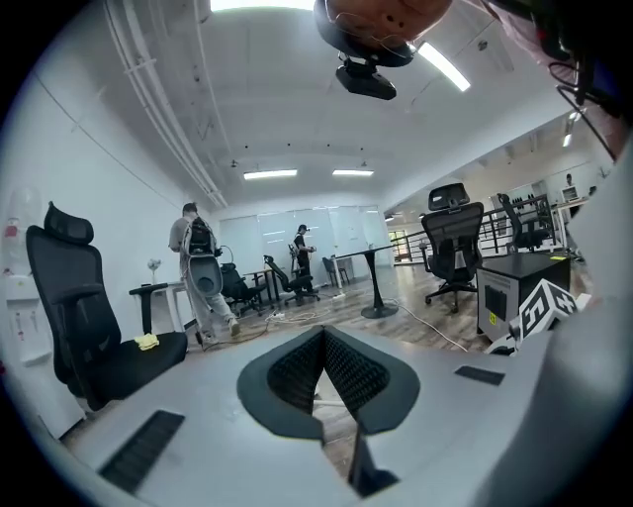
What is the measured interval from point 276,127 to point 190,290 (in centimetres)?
341.2

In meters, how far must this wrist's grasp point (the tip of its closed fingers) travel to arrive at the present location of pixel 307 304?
2.49

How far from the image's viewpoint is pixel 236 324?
4.704 feet

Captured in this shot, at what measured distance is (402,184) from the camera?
4111 mm

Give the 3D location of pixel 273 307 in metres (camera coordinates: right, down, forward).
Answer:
(-0.875, 1.008, 2.593)

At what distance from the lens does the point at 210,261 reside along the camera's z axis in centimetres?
136.5

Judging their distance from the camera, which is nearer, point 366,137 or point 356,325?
point 356,325

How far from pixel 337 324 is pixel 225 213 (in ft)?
13.19

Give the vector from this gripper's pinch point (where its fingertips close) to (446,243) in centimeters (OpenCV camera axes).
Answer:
(105.4, -13.7, 93.4)

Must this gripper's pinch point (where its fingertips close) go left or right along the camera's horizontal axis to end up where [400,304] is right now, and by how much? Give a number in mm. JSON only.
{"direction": "right", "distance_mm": 928}

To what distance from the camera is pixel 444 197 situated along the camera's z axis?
893mm

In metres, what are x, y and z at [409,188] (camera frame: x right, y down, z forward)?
(2.643, -1.912, 3.856)

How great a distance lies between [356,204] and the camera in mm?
4955

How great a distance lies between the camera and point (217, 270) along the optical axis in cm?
140.2

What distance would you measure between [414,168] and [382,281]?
3.35 meters

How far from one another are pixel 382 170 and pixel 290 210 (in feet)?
11.55

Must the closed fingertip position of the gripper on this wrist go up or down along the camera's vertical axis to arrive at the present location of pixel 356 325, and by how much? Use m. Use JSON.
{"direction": "down", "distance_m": 0.654}

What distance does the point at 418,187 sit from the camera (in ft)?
11.66

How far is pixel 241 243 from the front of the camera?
12.140 feet

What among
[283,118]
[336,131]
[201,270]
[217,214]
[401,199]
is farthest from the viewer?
[401,199]

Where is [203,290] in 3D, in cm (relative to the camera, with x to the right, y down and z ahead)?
(-120.1, 38.6, 127.0)

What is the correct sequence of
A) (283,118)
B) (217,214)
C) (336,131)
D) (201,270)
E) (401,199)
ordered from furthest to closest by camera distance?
(401,199) → (217,214) → (336,131) → (283,118) → (201,270)

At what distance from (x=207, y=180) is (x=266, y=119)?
172.0 centimetres

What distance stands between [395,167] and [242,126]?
4.46 metres

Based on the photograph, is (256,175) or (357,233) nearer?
(256,175)

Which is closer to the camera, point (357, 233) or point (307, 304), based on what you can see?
point (307, 304)

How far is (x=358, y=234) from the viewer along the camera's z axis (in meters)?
4.81
